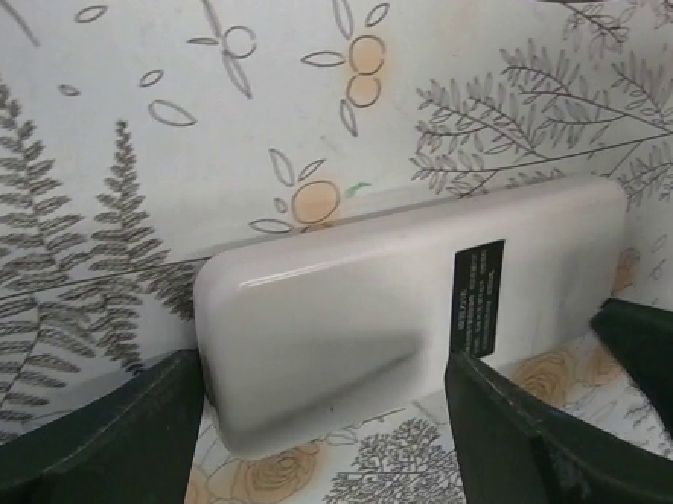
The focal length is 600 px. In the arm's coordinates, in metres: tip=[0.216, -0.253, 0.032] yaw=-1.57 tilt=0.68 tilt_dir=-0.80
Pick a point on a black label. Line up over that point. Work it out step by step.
Black label: at (478, 267)
Spot straight below the gripper: (323, 363)
Error right in the image ≈ 0.044 m
Error up in the image ≈ 0.020 m
Image right, in the arm's axes = (cos(yaw), sin(yaw)) = (cos(-1.57), sin(-1.57)) = (0.001, -1.000)
Image up, in the arm's axes = (-sin(yaw), cos(yaw)) = (1.000, 0.001)
Move = error right × image right + error up × image up = 0.044 × (0.001, -1.000) + 0.020 × (1.000, 0.001) = (0.020, -0.044) m
Goal = tip + move = (0.216, -0.253) + (0.020, -0.044) = (0.236, -0.297) m
Distance to move = √(0.020² + (-0.044)²) = 0.048 m
Already lined up (within 0.02 m)? 0.048 ≥ 0.02, so no
